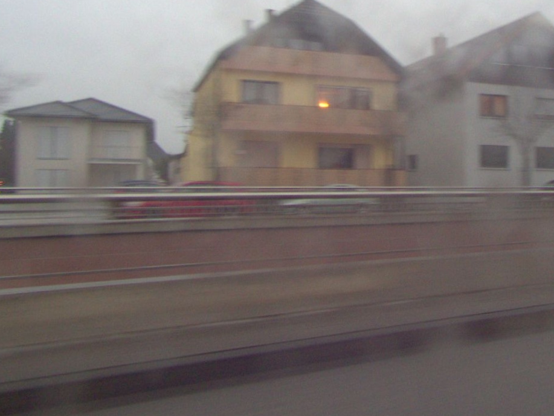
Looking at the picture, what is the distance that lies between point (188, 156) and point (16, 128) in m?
12.4

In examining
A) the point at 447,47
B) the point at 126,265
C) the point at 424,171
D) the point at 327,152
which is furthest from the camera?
the point at 447,47

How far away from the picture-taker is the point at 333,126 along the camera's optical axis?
91.1 ft

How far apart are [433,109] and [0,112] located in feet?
81.8

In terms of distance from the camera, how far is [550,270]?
655 centimetres

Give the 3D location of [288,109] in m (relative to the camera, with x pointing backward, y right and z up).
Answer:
(-27.28, 0.57, 4.35)

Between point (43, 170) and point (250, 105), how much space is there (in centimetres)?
2466

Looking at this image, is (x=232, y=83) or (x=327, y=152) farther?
(x=327, y=152)

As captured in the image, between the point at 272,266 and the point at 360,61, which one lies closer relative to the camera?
the point at 272,266

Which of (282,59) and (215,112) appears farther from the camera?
(282,59)

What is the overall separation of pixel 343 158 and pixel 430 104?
816 cm

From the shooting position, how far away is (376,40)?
94.7 ft

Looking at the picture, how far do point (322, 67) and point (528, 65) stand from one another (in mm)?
12415

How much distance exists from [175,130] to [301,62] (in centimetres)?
1297

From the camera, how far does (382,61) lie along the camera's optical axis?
2936 centimetres

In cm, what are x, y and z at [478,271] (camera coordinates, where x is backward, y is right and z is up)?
(-614, 214, -65)

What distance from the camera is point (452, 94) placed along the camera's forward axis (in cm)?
3190

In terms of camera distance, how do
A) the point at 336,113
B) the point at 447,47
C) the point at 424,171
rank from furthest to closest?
the point at 447,47 > the point at 424,171 > the point at 336,113

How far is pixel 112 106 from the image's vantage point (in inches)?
1955

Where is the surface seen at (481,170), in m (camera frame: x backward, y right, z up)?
(-31.42, 11.23, 1.92)

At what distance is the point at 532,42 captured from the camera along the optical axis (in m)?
31.9

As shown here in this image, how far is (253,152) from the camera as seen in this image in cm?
2847

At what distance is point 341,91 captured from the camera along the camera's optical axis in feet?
97.5
